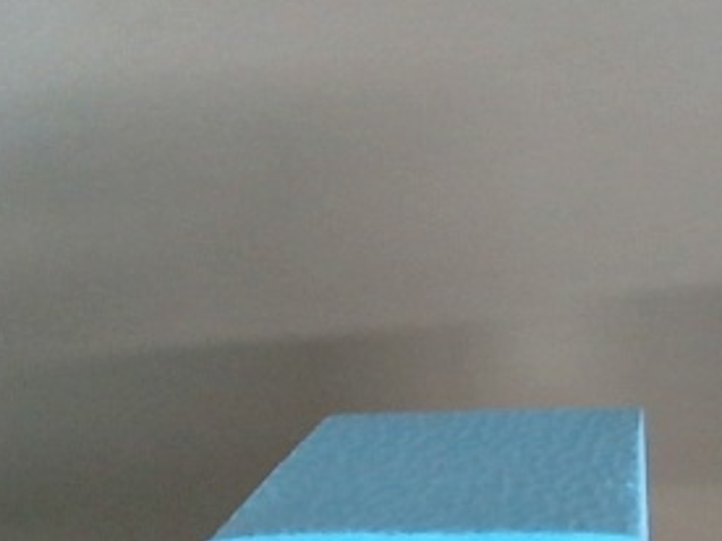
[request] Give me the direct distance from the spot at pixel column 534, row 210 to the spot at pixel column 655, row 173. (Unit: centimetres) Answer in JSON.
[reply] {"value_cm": 3.5}
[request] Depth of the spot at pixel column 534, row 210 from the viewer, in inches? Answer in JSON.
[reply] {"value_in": 11.3}
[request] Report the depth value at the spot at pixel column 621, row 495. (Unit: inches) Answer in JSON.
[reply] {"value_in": 5.3}
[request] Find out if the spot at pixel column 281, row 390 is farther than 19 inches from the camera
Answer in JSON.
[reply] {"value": false}
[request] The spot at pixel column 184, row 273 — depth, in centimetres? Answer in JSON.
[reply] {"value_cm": 30.7}
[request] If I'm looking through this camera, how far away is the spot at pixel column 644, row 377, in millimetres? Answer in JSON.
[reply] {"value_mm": 295}
